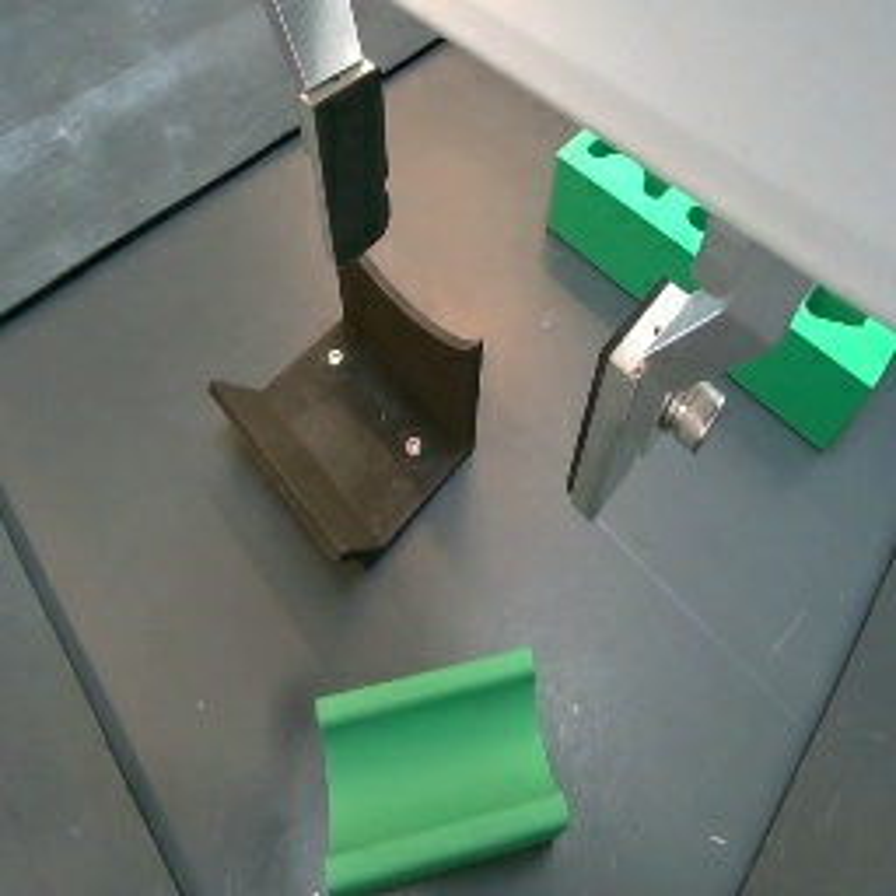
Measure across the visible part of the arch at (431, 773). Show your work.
Real size ≈ 9.9 cm
Edge pixels: (331, 798), (545, 746)
Size in the image = √((545 − 331)² + (798 − 746)²) = 220 px
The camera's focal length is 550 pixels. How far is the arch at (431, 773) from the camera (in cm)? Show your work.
Distance from the camera = focal length × real size / size in the image = 550 × 9.9 / 220 = 24.8 cm
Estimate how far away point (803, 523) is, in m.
0.323
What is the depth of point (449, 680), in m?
0.248
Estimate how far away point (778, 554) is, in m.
0.314
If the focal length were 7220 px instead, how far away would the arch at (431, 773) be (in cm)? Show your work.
Distance from the camera = focal length × real size / size in the image = 7220 × 9.9 / 220 = 324.9 cm
